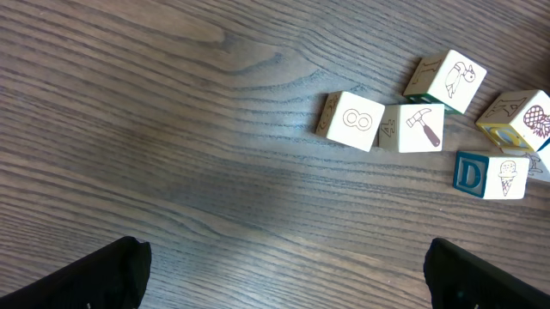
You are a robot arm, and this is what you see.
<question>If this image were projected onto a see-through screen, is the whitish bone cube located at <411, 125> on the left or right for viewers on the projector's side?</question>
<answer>Right</answer>
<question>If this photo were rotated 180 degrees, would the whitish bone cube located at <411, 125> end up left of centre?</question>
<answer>Yes</answer>
